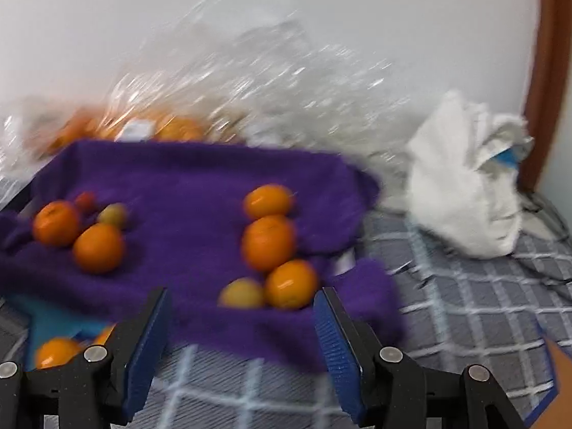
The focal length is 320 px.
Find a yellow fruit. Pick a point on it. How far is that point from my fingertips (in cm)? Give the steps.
Where the fingertips would meet: at (245, 300), depth: about 12.9 cm
Yellow fruit: at (243, 293), depth: about 19.4 cm
Forward = object depth - fingertip depth = 19.4 - 12.9 = 6.5 cm
Right of the fingertips: about 0.0 cm
Down from the fingertips: about 1.3 cm
Straight-line distance = sqrt(forward^2 + right^2 + down^2) = sqrt(6.5^2 + 0.0^2 + 1.3^2) = 6.6 cm
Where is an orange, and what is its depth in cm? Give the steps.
Pixel: (292, 285)
Edges: (267, 298), (316, 274)
Apparent span = sqrt((316 - 267)^2 + (298 - 274)^2) = 55 px
Physical span: about 3.5 cm
Distance from the camera = focal length * physical span / apparent span = 320 * 3.5 / 55 = 20.4 cm
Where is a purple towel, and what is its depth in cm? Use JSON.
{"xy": [181, 194], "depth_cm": 31.7}
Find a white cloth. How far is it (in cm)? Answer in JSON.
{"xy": [462, 194], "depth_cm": 22.1}
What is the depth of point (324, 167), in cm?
31.2
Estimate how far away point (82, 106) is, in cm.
43.4
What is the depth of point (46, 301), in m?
0.203
